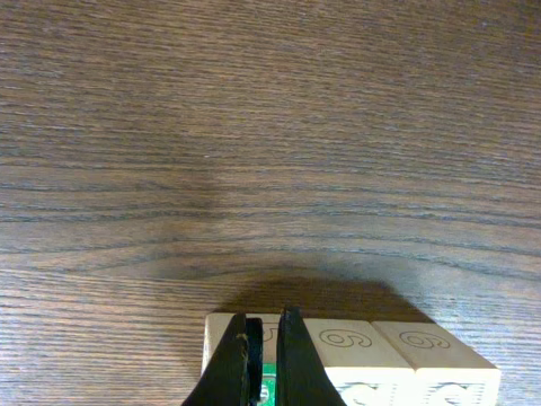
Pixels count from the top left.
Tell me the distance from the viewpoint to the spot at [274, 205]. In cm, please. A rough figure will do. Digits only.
13
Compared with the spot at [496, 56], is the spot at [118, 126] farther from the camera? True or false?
false
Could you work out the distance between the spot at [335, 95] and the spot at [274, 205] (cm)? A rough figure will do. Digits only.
4
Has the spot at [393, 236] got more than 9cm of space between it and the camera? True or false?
true
